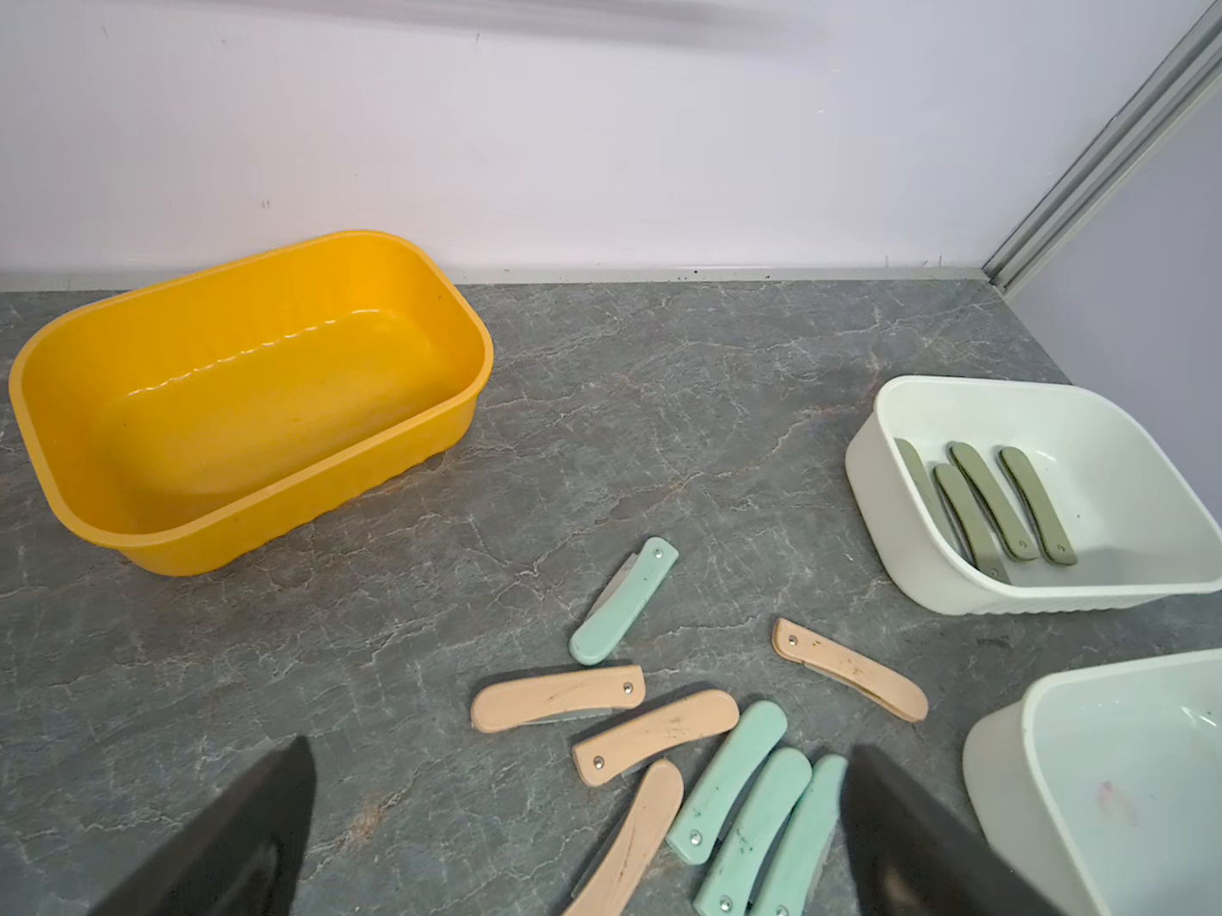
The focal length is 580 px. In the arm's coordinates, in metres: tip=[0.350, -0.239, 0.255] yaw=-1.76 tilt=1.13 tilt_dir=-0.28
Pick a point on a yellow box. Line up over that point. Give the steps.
Yellow box: pixel (226, 398)
Spot straight below the gripper: (460, 882)
Gap right in the picture: about -0.185 m
Gap up in the picture: about 0.252 m
Picture right, in the arm's axes = (cos(yaw), sin(yaw)) = (cos(-1.76), sin(-1.76)) = (-0.188, -0.982)
Picture up, in the arm's axes = (-sin(yaw), cos(yaw)) = (0.982, -0.188)
Move = gap right * picture right + gap up * picture up = -0.185 * (-0.188, -0.982) + 0.252 * (0.982, -0.188) = (0.282, 0.134) m
Goal = tip + move = (0.350, -0.239) + (0.282, 0.134) = (0.632, -0.105) m
Length of the move = sqrt(0.282^2 + 0.134^2) = 0.312 m
Lined up already (within 0.02 m)? 0.312 >= 0.02, so no
